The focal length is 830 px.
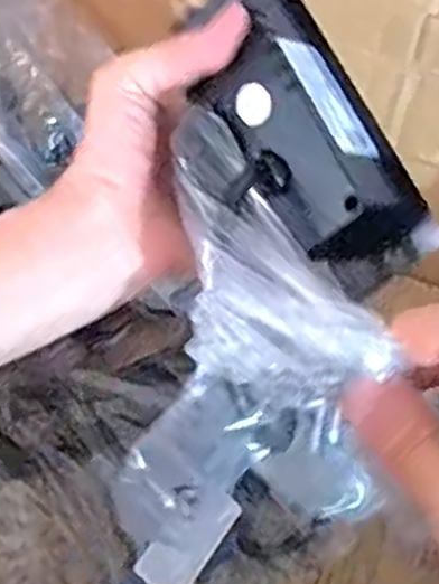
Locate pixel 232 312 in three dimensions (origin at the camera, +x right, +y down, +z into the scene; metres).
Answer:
(0.005, 0.007, 0.300)

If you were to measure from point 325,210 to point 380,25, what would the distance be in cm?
25.2

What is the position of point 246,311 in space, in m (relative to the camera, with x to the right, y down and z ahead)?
(0.010, 0.006, 0.298)

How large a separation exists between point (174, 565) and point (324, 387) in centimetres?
21.1

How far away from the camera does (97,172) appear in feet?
1.14

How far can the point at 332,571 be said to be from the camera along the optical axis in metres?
0.49

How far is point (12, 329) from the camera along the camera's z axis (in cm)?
35.3

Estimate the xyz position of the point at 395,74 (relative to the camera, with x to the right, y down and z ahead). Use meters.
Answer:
(0.118, -0.145, 0.538)

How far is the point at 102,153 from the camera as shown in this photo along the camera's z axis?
34.8 cm

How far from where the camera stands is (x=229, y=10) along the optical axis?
13.59 inches

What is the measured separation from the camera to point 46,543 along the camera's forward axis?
1.530 ft

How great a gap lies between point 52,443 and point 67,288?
16.9 centimetres

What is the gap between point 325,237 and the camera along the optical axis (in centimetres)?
32.8

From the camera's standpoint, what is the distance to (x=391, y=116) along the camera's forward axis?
1.824 ft

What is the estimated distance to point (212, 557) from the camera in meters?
0.47
